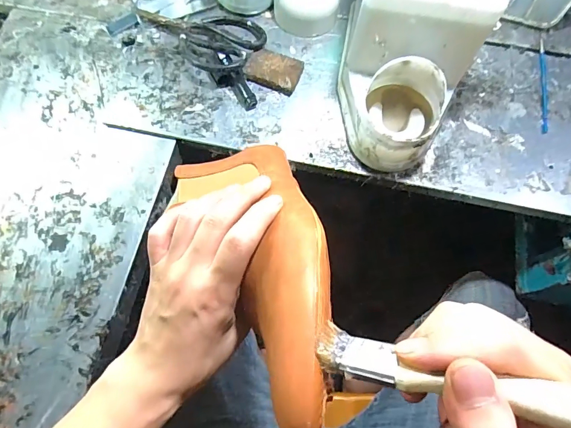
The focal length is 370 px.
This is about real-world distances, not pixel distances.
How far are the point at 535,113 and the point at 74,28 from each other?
2.114ft

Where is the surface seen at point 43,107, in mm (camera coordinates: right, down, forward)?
(-314, -138, 482)

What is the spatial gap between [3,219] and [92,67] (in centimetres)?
22.8

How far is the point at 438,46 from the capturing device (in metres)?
0.388

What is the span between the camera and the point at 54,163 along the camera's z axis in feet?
1.477

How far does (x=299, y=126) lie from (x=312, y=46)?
0.428 feet

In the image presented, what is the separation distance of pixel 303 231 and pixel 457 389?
126 mm

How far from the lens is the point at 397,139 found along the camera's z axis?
0.397 meters

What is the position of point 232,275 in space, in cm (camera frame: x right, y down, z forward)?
(-3.6, 4.2, 25.2)

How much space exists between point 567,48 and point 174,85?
554 mm

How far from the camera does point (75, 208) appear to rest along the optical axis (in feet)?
1.424

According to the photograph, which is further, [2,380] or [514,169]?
[514,169]

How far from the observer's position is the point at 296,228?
0.253 m

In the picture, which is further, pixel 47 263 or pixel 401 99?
pixel 401 99

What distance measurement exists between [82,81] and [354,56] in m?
0.357

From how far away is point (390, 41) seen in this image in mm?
406

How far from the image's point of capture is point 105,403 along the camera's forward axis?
0.266 metres

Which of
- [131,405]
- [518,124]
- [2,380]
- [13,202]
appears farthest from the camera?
[518,124]

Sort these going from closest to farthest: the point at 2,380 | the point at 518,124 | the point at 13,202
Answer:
the point at 2,380 → the point at 13,202 → the point at 518,124

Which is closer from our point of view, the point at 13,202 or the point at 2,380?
the point at 2,380

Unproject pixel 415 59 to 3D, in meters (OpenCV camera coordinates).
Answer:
(0.138, -0.164, 0.395)

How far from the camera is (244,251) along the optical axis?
0.249 m

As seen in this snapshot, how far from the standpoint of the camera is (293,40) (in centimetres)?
51.9
